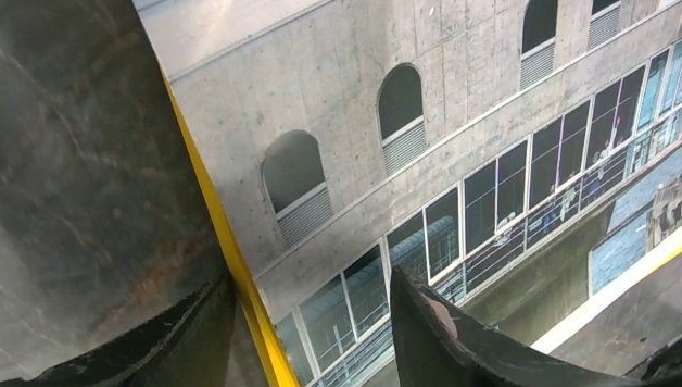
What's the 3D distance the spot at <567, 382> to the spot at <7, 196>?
11.7 cm
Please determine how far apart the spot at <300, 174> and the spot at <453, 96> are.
5.6 cm
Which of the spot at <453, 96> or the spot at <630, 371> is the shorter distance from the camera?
The spot at <453, 96>
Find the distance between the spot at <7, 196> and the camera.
10.3 cm
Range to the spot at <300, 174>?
13.2 cm
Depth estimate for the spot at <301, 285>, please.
14.9 cm
